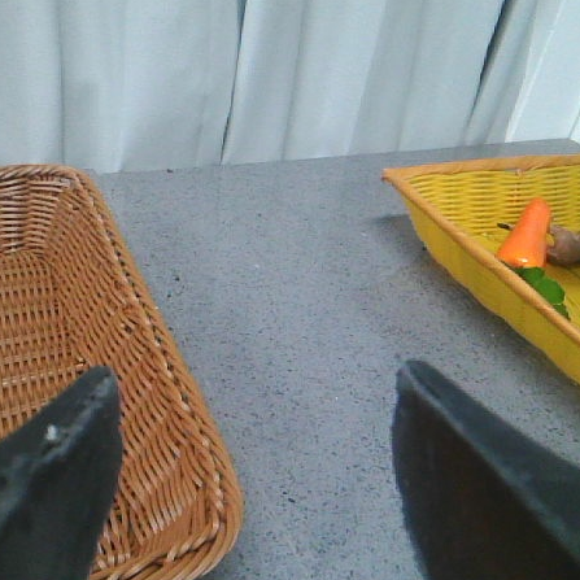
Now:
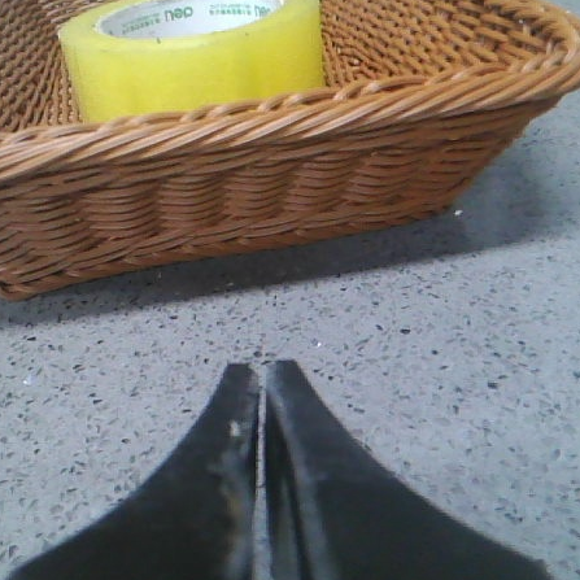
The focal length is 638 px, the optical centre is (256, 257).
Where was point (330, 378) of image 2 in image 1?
out of view
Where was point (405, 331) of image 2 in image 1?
out of view
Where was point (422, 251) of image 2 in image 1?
out of view
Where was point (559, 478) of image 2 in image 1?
out of view
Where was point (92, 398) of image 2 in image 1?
out of view
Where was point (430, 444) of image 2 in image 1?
out of view
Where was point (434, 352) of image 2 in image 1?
out of view
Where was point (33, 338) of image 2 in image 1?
out of view
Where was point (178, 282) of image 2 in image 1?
out of view
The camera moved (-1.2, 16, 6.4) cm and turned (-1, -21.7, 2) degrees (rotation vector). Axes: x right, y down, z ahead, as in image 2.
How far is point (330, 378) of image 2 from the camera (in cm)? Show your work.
Match in image 1: out of view, so can't triangulate
Depth by eye: about 18.3 cm
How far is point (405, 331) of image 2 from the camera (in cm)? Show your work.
Match in image 1: out of view, so can't triangulate
Depth by eye: about 19.6 cm
